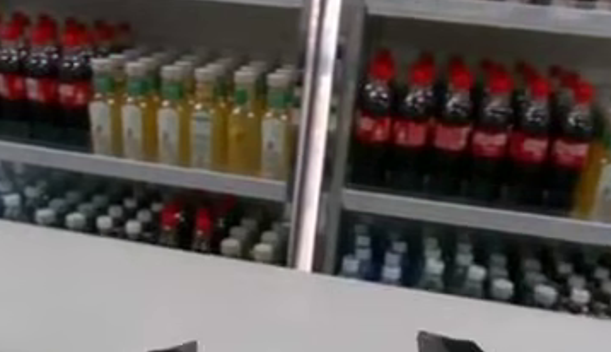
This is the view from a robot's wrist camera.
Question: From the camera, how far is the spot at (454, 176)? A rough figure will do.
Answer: 42 inches.

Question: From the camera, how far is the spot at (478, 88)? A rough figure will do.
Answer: 43 inches.

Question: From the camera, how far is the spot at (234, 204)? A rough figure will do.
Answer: 52 inches.

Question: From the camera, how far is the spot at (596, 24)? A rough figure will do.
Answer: 38 inches.

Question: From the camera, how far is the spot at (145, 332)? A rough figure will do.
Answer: 18 inches.

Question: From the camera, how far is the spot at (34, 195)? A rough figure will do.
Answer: 51 inches.

